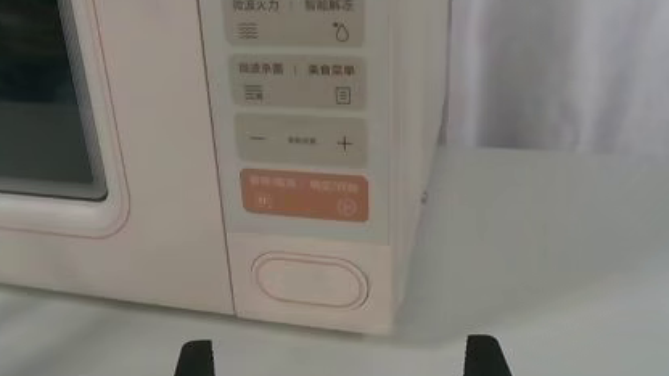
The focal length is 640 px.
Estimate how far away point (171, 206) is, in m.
0.308
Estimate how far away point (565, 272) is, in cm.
37.2
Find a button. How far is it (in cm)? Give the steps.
Location: (316, 280)
Edges: (254, 273), (367, 286)
Apparent size = √((367 - 254)² + (286 - 273)²) = 114 px
Actual size ≈ 5.6 cm
Distance from the camera = focal length × actual size / apparent size = 640 × 5.6 / 114 = 31.4 cm
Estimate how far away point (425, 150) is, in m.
0.397
